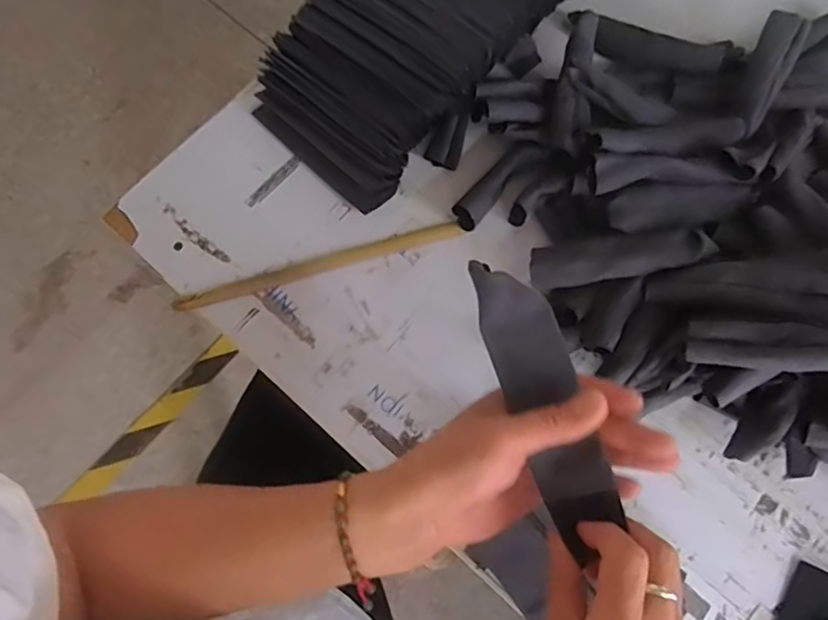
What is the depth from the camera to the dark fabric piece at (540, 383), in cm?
33.8
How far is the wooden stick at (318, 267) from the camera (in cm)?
51.3
